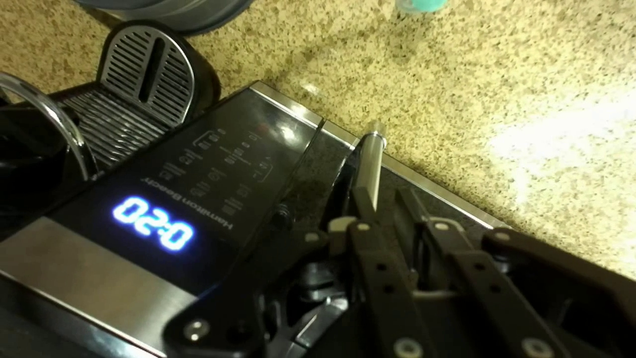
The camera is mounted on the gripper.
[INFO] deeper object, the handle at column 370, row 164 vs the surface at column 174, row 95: The surface at column 174, row 95
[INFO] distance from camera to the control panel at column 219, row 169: 21.7 centimetres
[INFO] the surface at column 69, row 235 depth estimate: 14.0 centimetres
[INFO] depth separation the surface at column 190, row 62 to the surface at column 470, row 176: 5.6 centimetres
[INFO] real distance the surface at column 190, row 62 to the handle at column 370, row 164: 19.1 centimetres
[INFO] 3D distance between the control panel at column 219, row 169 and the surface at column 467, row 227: 22.5 centimetres
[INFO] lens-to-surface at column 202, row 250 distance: 16.7 centimetres
